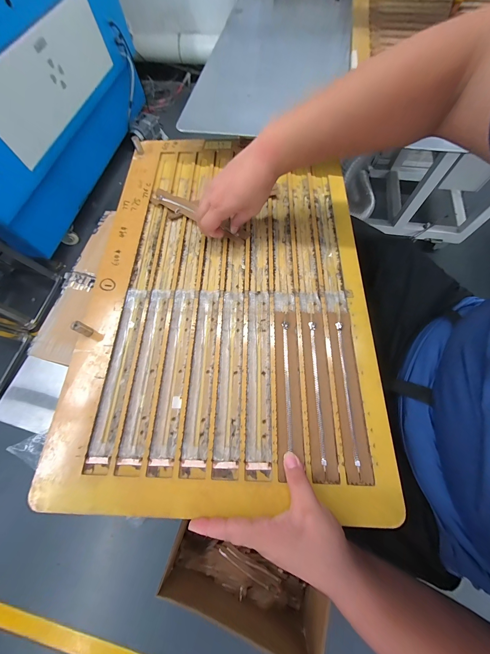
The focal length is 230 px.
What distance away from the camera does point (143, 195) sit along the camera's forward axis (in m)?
0.465

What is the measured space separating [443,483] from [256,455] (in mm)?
242

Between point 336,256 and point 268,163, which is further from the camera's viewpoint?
point 336,256

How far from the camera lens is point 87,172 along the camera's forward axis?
136.6cm

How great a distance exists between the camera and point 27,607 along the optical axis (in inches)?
34.09

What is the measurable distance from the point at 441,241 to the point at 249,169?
137.9cm

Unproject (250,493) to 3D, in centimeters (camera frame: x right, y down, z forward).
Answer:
(0.7, 20.0, 27.7)

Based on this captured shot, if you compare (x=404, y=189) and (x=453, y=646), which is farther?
(x=404, y=189)

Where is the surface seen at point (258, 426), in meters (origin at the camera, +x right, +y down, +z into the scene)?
(0.018, 0.133, 0.308)

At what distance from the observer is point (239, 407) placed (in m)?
0.318

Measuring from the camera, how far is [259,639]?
0.559 m

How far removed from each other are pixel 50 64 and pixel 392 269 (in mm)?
1737

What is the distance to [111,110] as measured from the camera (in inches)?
56.90

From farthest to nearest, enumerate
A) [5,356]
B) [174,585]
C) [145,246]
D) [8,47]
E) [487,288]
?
[487,288], [5,356], [8,47], [174,585], [145,246]

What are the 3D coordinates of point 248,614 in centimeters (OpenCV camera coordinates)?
(0.8, 76.0, 60.9)

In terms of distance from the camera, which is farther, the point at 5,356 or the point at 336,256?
the point at 5,356

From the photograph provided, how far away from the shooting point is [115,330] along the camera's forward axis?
36.2 centimetres

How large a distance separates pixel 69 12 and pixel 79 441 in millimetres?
1929

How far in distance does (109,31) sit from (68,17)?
31.1 cm

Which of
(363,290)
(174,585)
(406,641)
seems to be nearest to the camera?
(406,641)

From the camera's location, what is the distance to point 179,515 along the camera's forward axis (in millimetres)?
270

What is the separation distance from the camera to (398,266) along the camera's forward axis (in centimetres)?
45.3

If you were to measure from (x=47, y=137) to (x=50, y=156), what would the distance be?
0.273 feet
